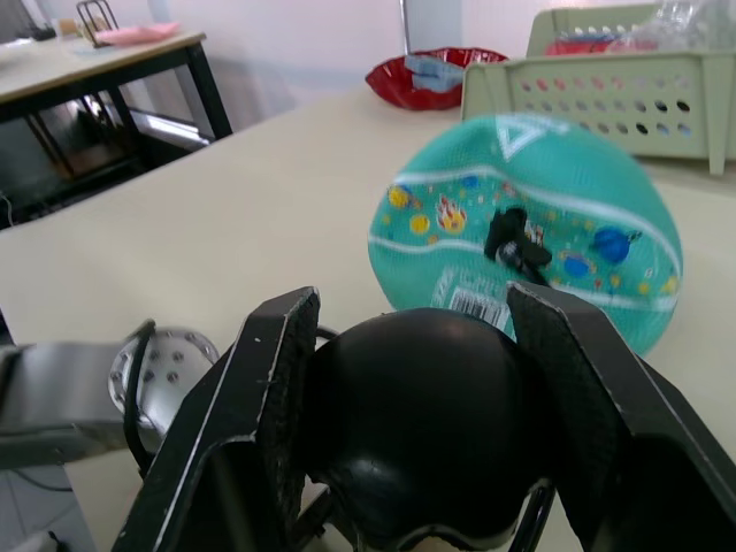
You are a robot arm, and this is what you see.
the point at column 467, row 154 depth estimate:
0.268 meters.
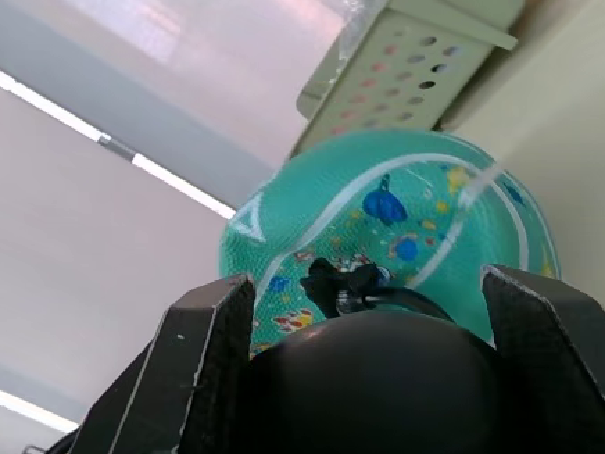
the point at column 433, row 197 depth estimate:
0.215 meters.
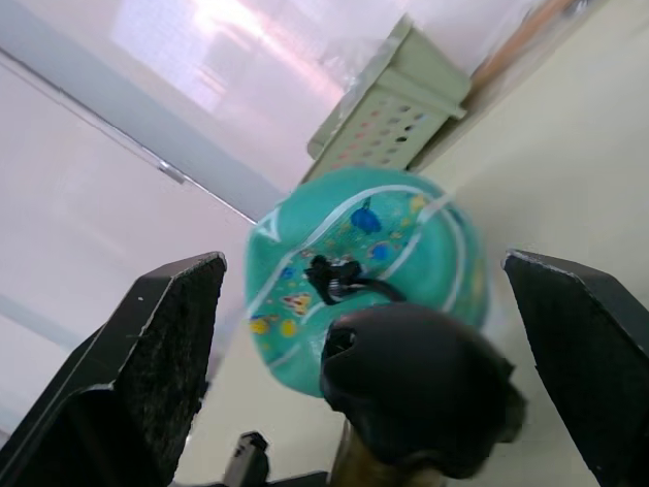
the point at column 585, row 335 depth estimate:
0.070 meters.
